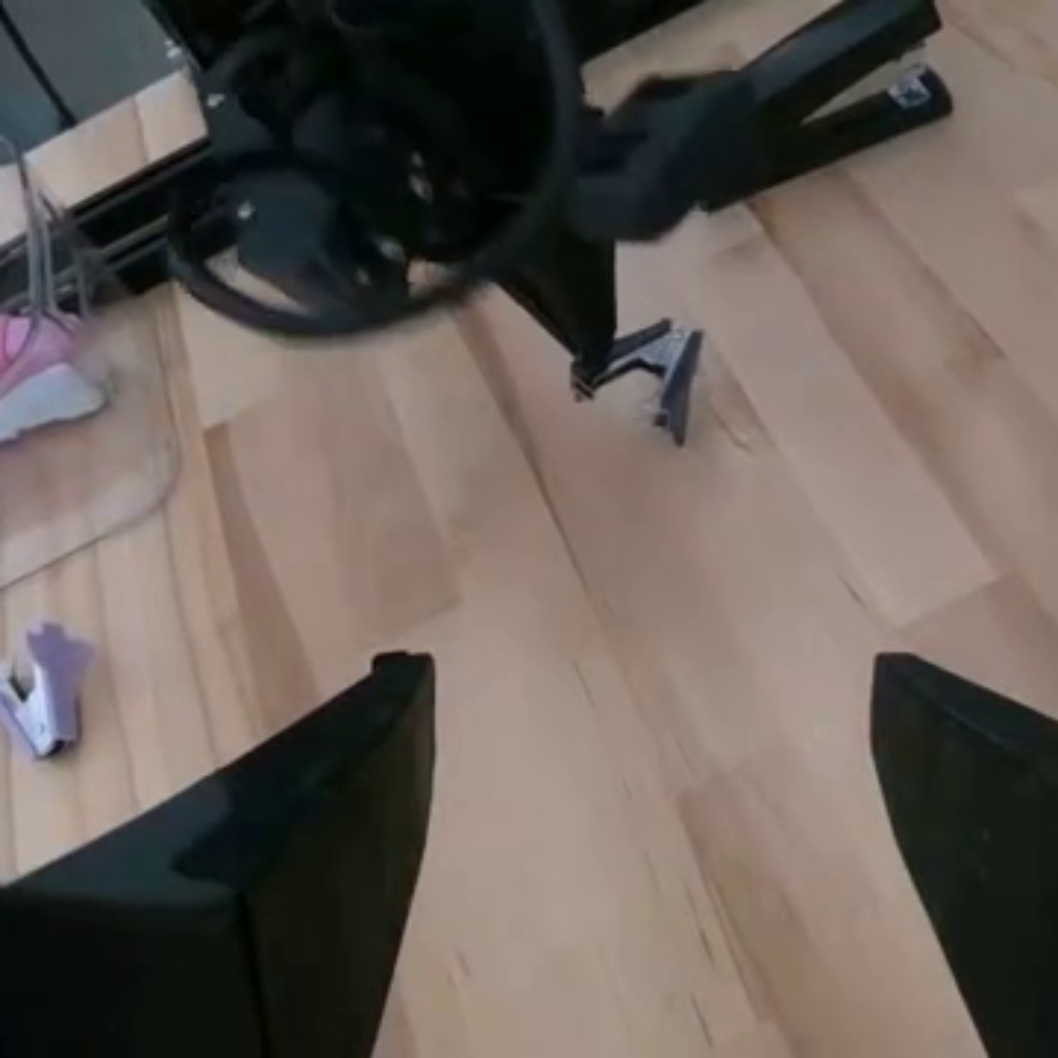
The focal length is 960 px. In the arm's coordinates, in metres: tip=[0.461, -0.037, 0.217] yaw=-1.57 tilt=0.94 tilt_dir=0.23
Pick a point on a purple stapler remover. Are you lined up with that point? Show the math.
Purple stapler remover: pixel (33, 709)
Going straight down, the gripper lands at: (828, 968)
Error right in the picture: about -0.310 m
Error up in the picture: about 0.107 m
Picture right, in the arm's axes = (cos(yaw), sin(yaw)) = (cos(-1.57), sin(-1.57)) = (0.001, -1.000)
Picture up, in the arm's axes = (-sin(yaw), cos(yaw)) = (1.000, 0.001)
Move = error right * picture right + error up * picture up = -0.310 * (0.001, -1.000) + 0.107 * (1.000, 0.001) = (0.107, 0.310) m
Target = tip + move = (0.461, -0.037) + (0.107, 0.310) = (0.568, 0.273) m
Length of the move = sqrt(0.107^2 + 0.310^2) = 0.328 m
Lined up (within 0.02 m)? 0.328 >= 0.02, so no
